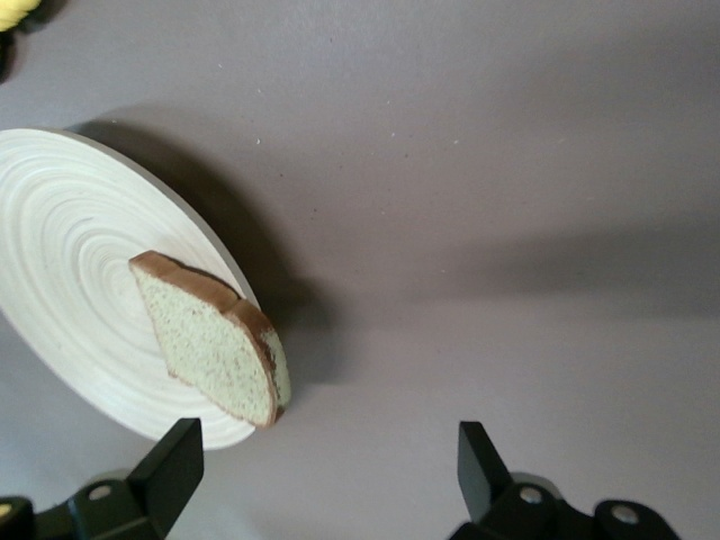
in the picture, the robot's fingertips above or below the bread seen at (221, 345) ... below
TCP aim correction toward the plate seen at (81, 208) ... 20 centimeters left, 9 centimeters up
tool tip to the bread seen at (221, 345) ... 15 centimeters
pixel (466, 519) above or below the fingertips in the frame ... below
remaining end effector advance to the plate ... 18 centimeters
